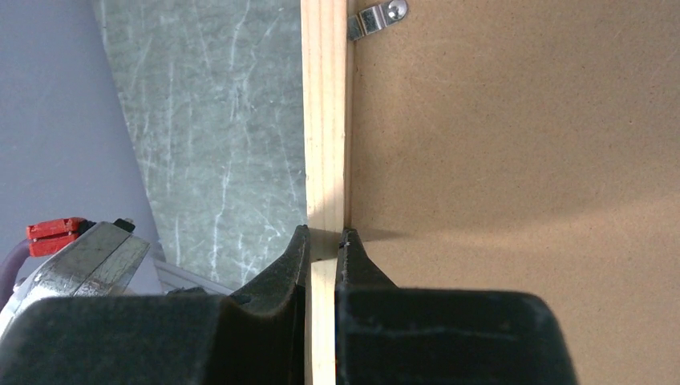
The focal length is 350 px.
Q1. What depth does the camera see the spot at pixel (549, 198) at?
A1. 0.146 metres

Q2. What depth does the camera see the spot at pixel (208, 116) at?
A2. 0.401 metres

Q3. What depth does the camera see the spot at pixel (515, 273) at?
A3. 0.162 metres

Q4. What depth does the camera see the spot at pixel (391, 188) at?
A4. 0.160 metres

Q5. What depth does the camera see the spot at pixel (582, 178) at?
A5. 0.140 metres

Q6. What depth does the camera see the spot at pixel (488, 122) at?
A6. 0.140 metres

